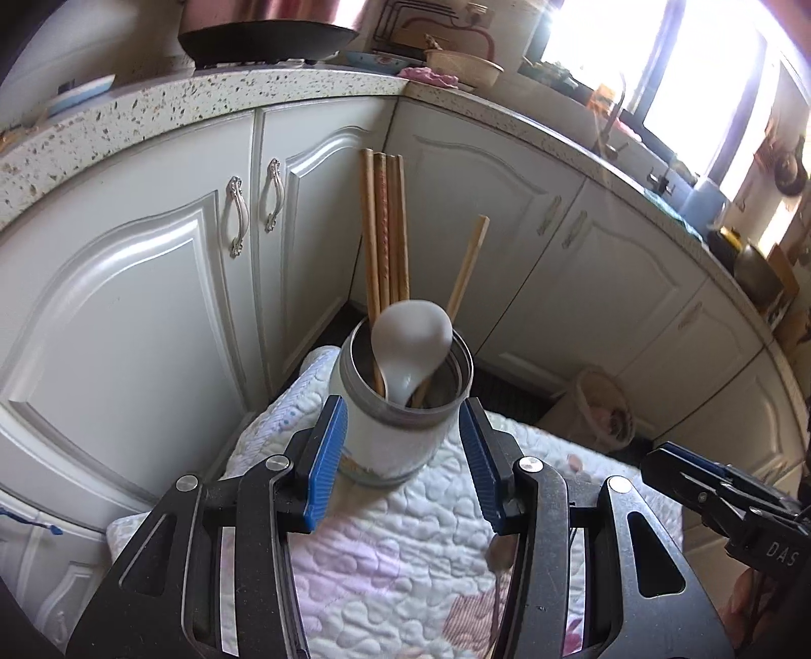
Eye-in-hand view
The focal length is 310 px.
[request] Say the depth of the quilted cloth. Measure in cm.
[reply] 19.6
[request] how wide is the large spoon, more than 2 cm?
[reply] Yes.
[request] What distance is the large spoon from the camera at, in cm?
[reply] 19.7
